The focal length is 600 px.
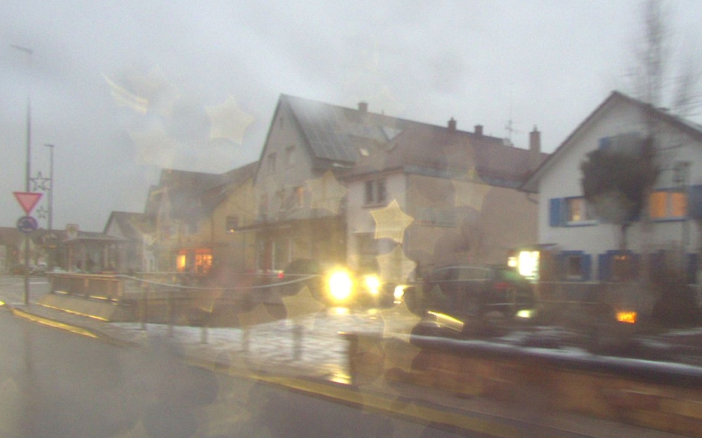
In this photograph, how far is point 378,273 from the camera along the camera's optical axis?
32475mm

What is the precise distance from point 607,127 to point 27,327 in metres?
20.0

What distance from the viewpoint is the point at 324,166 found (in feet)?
125

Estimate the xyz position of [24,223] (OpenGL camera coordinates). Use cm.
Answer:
(-1067, -19, -2147)

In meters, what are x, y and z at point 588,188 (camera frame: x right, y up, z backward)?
(8.29, 1.05, -20.16)

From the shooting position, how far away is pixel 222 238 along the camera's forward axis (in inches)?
2306

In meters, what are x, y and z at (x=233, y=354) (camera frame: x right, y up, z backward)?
(-1.88, -2.15, -10.01)

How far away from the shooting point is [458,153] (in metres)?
34.9

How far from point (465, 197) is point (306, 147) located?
11.4 metres

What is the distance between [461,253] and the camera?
3235cm

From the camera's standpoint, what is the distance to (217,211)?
192ft

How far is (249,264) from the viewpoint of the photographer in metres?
59.7

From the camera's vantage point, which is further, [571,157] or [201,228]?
[201,228]

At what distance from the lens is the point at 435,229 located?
1243 inches

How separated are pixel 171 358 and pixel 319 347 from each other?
93.0 inches

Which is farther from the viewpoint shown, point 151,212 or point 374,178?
point 151,212

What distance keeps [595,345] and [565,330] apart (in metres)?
1.74

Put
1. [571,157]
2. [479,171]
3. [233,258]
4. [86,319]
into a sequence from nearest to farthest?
[86,319] < [571,157] < [479,171] < [233,258]

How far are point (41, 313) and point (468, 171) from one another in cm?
2209

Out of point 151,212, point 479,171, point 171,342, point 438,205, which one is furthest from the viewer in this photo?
point 151,212

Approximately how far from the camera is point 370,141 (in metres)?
43.0

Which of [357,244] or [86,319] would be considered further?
[357,244]

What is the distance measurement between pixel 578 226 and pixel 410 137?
13.0m
